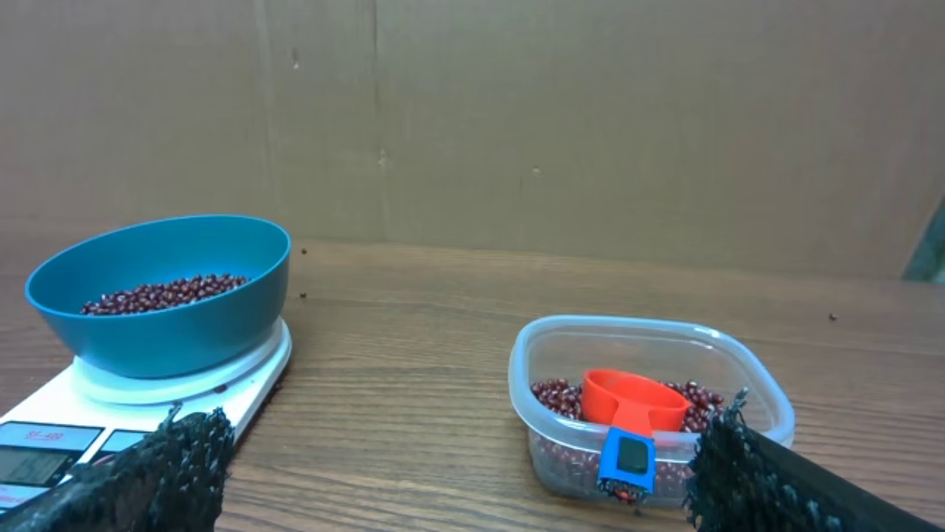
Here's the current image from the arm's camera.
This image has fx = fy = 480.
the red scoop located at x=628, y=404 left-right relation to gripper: Right.
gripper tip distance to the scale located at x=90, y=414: 33.7 cm.
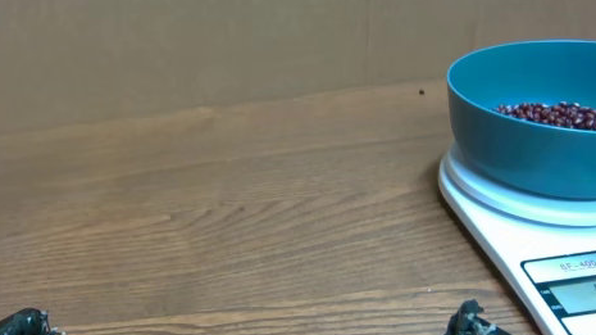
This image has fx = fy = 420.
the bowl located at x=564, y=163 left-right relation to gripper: Right.
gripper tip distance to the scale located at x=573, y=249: 27.1 cm.
